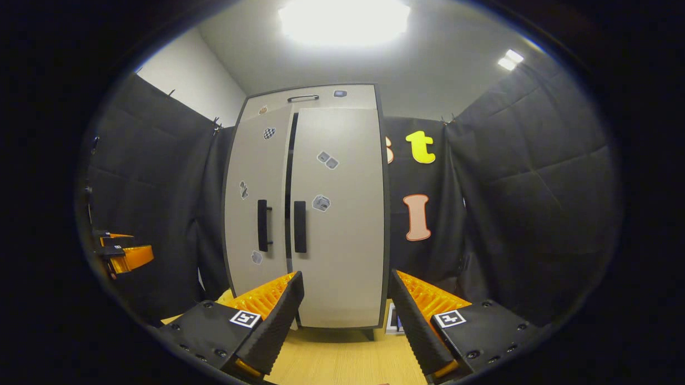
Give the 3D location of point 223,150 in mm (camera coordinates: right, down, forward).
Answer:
(-923, -377, 1118)

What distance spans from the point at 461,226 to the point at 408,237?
1.209 ft

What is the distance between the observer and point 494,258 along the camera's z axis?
0.603 metres

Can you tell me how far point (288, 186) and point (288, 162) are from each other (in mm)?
70

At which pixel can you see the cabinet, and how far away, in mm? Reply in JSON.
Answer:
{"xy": [325, 217], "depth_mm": 431}

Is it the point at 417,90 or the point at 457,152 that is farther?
the point at 417,90

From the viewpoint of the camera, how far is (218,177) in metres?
1.081

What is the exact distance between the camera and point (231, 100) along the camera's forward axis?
137.6cm

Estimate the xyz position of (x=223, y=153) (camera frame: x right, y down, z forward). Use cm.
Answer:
(-91.8, -35.1, 111.6)

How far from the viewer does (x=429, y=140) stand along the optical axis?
1.134 m

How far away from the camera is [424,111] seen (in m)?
1.222

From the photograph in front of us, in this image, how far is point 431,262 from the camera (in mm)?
963

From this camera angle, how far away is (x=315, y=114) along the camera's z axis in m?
0.456

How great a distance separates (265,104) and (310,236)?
0.574 meters

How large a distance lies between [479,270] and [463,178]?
0.667 m

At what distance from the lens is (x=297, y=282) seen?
5.17 inches

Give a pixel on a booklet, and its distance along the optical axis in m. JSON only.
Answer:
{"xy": [395, 323], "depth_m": 0.504}

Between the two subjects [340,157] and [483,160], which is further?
[483,160]

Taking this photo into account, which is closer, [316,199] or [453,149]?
[316,199]
